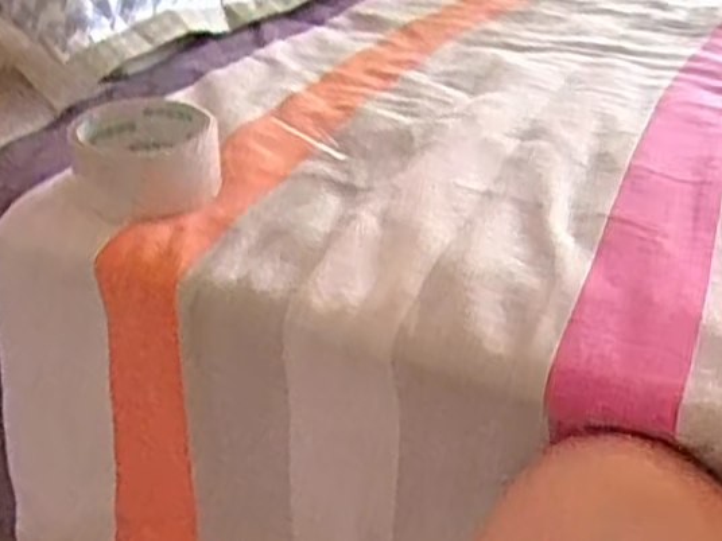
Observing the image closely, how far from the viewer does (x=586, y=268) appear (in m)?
0.494

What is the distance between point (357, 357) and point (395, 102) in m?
0.293

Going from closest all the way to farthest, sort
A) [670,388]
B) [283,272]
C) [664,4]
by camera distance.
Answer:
[670,388], [283,272], [664,4]

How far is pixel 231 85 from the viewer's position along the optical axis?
724mm

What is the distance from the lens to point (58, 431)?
0.599m

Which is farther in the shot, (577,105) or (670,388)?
(577,105)

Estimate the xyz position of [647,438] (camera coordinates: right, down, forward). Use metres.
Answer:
(0.129, 0.075, 0.430)

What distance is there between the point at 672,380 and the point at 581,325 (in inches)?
2.04

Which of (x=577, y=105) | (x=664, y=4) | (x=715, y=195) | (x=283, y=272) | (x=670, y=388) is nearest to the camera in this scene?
(x=670, y=388)

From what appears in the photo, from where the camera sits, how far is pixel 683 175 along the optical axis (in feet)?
1.942

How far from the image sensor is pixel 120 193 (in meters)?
0.560

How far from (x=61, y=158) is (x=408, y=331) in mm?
262

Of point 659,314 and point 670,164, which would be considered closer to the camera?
point 659,314

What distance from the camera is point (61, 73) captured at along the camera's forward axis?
2.196 ft

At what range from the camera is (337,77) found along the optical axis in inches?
30.38

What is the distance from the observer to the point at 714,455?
0.418 meters

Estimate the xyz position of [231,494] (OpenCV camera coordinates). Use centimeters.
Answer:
(-7.6, 13.0, 55.6)

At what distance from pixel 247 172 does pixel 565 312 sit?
231 millimetres

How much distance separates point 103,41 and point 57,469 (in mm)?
303

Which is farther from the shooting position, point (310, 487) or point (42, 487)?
point (42, 487)

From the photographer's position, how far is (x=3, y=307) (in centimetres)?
57.6

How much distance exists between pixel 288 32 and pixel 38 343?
0.421 metres

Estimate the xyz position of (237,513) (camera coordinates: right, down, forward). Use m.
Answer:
(-0.072, 0.141, 0.556)
